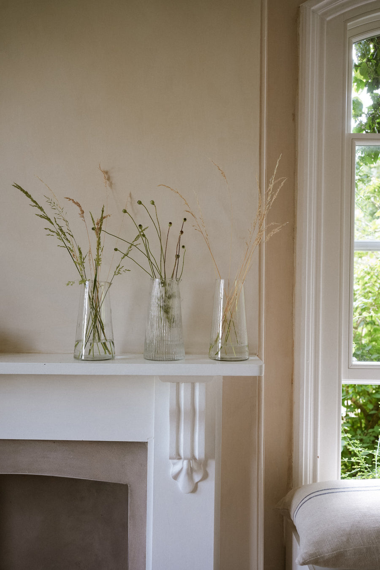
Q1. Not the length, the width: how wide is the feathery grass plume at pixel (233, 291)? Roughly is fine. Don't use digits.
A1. Ten centimetres

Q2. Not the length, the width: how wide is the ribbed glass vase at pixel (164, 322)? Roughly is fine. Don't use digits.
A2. Nine centimetres

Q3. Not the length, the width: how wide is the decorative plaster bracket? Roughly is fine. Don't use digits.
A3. Nine centimetres

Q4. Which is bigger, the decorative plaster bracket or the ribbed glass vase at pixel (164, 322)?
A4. The decorative plaster bracket

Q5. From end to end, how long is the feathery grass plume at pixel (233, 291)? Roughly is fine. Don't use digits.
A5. Fifty-five centimetres

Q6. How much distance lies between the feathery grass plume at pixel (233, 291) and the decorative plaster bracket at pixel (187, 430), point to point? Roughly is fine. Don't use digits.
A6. Thirty-eight centimetres

